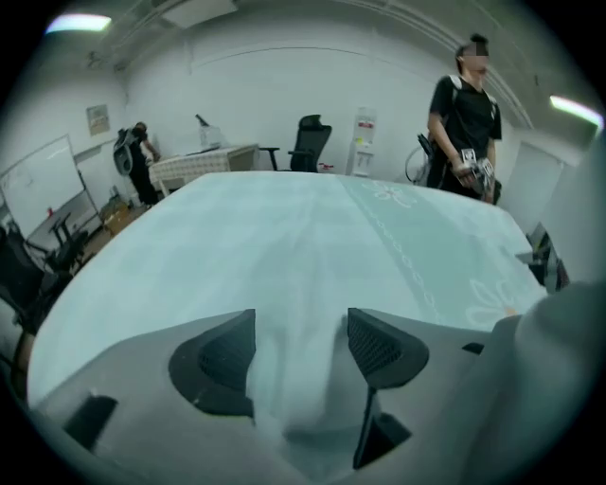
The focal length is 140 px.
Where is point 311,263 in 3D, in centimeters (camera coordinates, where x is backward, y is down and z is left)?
(-15.1, 2.5, -1.0)

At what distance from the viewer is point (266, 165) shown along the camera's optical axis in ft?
6.442

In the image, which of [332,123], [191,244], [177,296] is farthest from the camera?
[332,123]

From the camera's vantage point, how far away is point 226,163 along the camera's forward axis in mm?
1097

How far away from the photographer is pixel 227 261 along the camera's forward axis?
0.481 feet

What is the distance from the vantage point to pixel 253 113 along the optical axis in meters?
1.515

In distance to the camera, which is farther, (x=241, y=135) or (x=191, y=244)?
(x=241, y=135)

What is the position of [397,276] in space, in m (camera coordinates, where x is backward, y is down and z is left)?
(-0.141, 0.040, -0.106)

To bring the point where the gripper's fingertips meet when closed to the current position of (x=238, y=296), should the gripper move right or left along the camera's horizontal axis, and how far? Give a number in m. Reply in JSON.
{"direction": "left", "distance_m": 0.065}

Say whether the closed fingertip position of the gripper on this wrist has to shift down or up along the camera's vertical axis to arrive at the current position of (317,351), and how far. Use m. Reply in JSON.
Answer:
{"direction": "down", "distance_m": 0.027}

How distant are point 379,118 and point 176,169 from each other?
254.2 centimetres

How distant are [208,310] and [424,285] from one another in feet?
0.727

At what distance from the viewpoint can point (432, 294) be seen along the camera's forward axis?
0.396ft

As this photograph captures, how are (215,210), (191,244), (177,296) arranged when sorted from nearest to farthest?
(177,296) → (191,244) → (215,210)

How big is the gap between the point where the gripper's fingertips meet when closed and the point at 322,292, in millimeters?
19

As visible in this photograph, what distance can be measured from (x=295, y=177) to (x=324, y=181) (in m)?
0.078

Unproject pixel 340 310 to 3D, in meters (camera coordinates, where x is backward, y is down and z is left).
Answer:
(-0.113, 0.060, -0.032)

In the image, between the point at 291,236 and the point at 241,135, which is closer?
the point at 291,236

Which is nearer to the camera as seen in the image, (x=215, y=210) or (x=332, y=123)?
(x=215, y=210)

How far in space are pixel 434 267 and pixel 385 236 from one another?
0.081 meters

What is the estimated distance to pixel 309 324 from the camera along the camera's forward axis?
0.103m

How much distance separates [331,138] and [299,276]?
2.187m

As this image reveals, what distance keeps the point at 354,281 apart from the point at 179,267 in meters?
0.194

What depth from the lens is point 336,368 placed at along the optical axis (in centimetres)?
7.9

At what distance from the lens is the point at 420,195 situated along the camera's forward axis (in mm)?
367

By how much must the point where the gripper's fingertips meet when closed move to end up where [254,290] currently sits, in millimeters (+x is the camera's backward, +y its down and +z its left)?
(-14, -7, 52)

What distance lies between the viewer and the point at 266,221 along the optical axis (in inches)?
8.20
